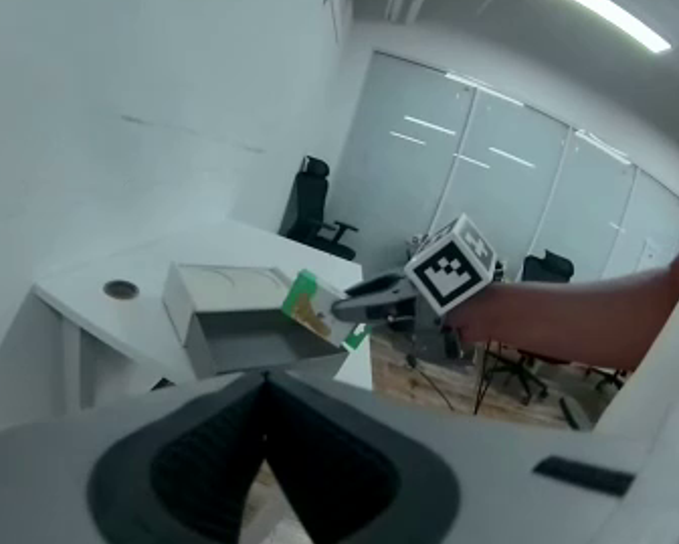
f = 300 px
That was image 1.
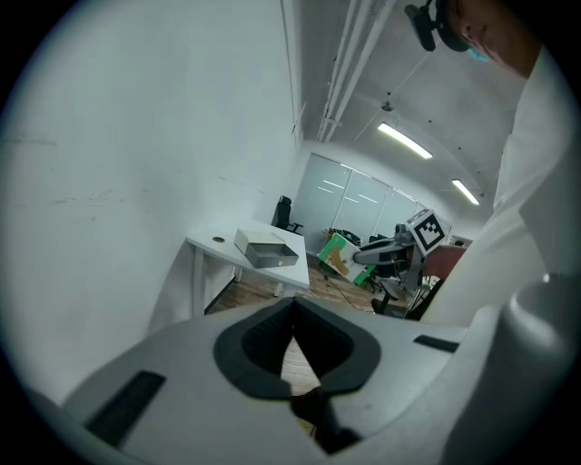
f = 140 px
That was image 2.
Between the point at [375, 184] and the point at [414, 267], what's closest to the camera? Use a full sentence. Checking the point at [375, 184] against the point at [414, 267], the one with less depth is the point at [414, 267].
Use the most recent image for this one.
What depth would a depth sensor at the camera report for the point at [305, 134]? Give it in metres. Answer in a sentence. The camera's distance to the point at [305, 134] comes out to 2.949 meters.
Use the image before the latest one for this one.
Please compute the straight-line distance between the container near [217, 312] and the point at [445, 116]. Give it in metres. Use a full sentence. Measured in 3D, the distance from the container near [217, 312] to the point at [445, 116] is 3.085 meters.
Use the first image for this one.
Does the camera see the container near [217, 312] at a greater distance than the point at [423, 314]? yes
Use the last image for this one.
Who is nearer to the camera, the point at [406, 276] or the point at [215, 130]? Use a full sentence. Of the point at [406, 276] and the point at [215, 130], the lower depth value goes to the point at [406, 276].
